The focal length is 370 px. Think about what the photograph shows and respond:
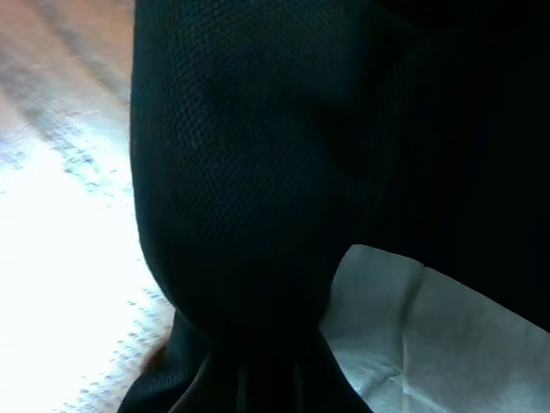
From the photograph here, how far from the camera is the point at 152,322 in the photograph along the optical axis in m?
0.104

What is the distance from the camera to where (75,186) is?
0.091m

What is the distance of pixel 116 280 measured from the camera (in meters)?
0.099

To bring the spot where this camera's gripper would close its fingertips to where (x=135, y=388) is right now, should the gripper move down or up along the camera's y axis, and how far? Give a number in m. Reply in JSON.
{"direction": "down", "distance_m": 0.019}

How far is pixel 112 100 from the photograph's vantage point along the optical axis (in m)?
0.086

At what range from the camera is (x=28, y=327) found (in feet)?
0.329

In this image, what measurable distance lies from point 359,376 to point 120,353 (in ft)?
0.237

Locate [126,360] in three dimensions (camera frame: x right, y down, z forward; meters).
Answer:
(-0.043, 0.045, 0.107)

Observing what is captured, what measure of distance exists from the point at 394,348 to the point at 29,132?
11.8 cm

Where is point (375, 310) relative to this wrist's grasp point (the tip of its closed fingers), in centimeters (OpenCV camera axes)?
(3.3, -0.3, 2.0)

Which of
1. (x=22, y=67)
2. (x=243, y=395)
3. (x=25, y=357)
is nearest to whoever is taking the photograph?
(x=243, y=395)

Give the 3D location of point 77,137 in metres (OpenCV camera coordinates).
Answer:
(-0.047, -0.017, 0.087)

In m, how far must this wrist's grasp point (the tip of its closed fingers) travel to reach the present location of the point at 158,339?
0.034

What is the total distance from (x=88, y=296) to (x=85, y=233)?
0.018 m

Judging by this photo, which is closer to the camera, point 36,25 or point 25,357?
point 36,25

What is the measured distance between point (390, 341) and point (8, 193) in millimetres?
115

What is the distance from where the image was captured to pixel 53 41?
0.265 ft

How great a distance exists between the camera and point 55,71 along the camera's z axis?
0.271ft

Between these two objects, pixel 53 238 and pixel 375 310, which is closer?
pixel 53 238

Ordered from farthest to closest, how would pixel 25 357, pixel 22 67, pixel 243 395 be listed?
pixel 25 357, pixel 22 67, pixel 243 395

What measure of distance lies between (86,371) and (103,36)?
91mm

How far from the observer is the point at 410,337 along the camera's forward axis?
0.388 ft

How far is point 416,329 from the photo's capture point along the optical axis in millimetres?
118

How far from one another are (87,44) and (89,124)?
18 millimetres

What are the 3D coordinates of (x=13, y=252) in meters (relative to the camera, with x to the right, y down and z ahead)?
(-0.068, 0.012, 0.094)

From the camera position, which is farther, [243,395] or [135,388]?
[135,388]

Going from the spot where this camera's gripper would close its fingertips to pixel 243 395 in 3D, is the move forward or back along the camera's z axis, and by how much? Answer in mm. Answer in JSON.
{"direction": "back", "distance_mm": 34}
